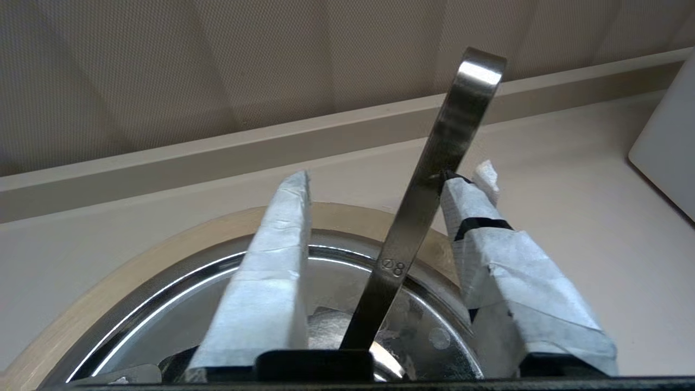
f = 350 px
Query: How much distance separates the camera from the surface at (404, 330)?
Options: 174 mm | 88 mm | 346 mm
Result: 174 mm
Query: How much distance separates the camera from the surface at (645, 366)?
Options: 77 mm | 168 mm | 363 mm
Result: 168 mm
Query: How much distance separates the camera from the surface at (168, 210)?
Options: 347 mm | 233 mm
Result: 233 mm
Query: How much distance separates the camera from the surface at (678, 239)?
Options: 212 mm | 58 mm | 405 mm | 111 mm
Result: 212 mm
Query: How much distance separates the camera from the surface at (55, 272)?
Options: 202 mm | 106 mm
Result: 202 mm
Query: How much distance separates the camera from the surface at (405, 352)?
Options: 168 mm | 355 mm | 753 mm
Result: 168 mm
